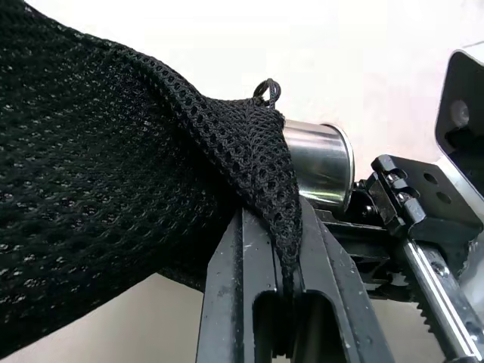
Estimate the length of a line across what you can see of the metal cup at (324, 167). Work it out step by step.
True span: about 3.6 cm
Opposite edges: (313, 124), (337, 213)
Apparent span = sqrt((337 - 313)^2 + (213 - 124)^2) = 92 px
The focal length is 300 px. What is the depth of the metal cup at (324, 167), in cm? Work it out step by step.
Distance = focal length * true span / apparent span = 300 * 3.6 / 92 = 11.7 cm
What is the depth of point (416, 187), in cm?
11.1
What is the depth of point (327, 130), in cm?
12.0
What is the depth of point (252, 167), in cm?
7.5
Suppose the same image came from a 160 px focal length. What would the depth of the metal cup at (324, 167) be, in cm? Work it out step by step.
Distance = focal length * true span / apparent span = 160 * 3.6 / 92 = 6.3 cm
